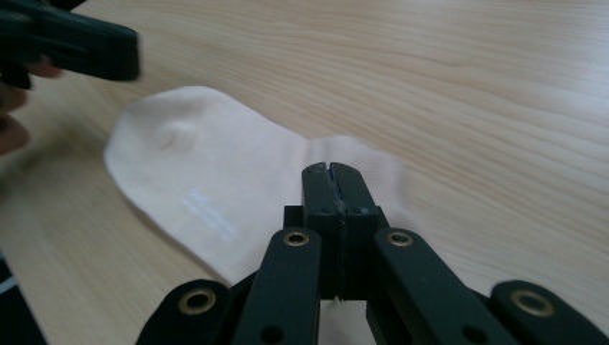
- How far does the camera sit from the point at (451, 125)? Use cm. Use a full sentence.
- Measured from the camera, the point at (451, 125) is 17 cm away.
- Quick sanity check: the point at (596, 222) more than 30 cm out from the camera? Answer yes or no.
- no
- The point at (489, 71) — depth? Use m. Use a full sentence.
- Seen from the camera, the point at (489, 71) lies at a depth of 0.18 m.
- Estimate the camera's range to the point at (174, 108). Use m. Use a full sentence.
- From where the picture was taken, the point at (174, 108) is about 0.23 m away.
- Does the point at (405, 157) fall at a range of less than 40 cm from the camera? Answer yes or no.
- yes
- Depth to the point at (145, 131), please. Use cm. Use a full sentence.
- The point at (145, 131) sits 22 cm from the camera.
